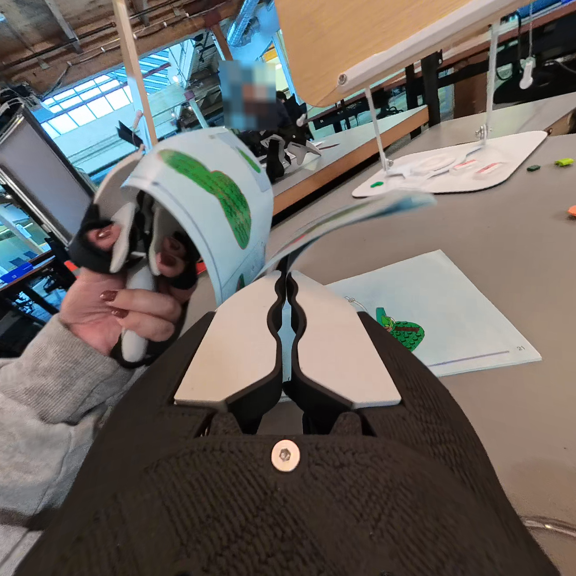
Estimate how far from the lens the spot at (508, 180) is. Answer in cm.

28

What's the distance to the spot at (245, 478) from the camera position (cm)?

5

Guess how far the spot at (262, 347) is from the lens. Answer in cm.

8

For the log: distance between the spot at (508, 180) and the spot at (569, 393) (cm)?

26

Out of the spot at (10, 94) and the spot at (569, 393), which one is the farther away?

spot at (10, 94)

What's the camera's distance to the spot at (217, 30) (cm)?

476

